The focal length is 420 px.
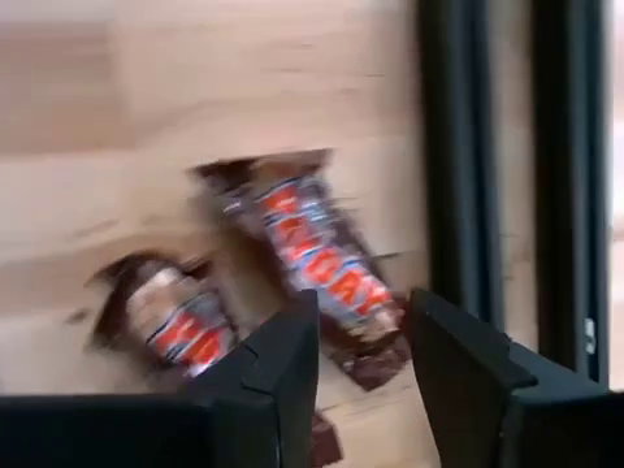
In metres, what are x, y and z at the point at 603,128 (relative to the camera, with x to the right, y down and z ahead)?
(0.119, -0.043, 0.165)

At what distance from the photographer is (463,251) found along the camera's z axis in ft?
0.501

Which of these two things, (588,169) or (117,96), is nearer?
(117,96)

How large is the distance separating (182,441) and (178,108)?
0.374 feet

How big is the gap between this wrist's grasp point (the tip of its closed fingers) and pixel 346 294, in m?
0.022

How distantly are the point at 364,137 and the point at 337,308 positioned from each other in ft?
0.202

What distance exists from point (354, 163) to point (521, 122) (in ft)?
0.243

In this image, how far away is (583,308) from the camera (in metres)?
0.170

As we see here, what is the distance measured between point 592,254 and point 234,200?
14.7 cm

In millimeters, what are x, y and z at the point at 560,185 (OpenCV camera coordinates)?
(102, -20, 167)

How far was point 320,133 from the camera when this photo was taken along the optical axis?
0.475 ft

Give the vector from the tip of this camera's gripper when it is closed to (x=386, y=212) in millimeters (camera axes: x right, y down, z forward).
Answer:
(12, -26, 46)

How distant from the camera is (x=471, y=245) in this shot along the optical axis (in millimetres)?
153

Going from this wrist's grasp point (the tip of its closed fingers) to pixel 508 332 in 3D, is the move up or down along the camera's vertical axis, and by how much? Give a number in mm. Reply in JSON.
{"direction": "down", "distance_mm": 23}

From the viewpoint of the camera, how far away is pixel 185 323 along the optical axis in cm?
13.0

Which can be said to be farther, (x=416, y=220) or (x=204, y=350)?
(x=416, y=220)

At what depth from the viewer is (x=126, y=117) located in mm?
127

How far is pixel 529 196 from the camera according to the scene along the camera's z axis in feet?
0.560

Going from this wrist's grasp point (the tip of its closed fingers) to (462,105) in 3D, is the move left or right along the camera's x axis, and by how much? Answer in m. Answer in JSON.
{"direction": "right", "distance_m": 0.037}

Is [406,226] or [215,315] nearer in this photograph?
[215,315]

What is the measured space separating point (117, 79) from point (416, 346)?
111 millimetres

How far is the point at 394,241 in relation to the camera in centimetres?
15.7

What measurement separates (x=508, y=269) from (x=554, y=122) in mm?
62

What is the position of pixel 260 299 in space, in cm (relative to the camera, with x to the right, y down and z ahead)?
(-1.7, 2.2, 14.4)

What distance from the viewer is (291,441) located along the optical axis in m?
0.069
